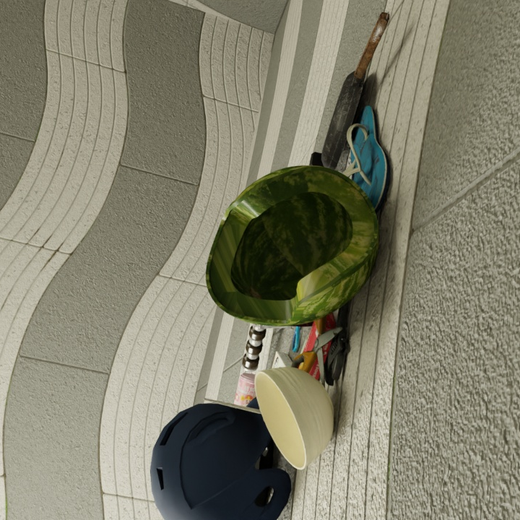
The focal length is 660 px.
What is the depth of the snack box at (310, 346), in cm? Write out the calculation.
Endpoints: (331, 313), (316, 380)
Physical span ≈ 11.6 cm
Span in the image = √((331 − 316)² + (380 − 313)²) = 69 px
Depth = focal length × physical span / span in the image = 660 × 11.6 / 69 = 111.0 cm
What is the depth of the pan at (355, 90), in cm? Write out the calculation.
Endpoints: (382, 12), (329, 168)
Physical span ≈ 29.7 cm
Span in the image = √((382 − 329)² + (168 − 12)²) = 165 px
Depth = focal length × physical span / span in the image = 660 × 29.7 / 165 = 118.8 cm
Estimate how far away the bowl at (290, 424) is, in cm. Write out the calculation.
Endpoints: (267, 369), (305, 468)
Physical span ≈ 15.4 cm
Span in the image = √((305 − 267)² + (468 − 369)²) = 106 px
Depth = focal length × physical span / span in the image = 660 × 15.4 / 106 = 95.9 cm
